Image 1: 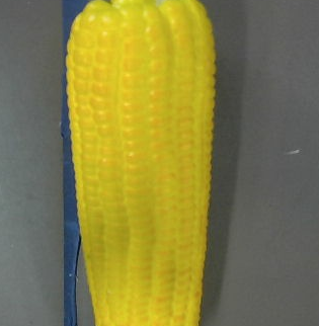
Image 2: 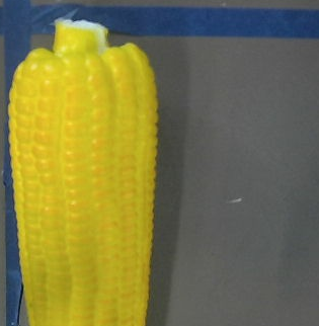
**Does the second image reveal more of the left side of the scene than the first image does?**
no

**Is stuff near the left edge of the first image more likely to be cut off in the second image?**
yes

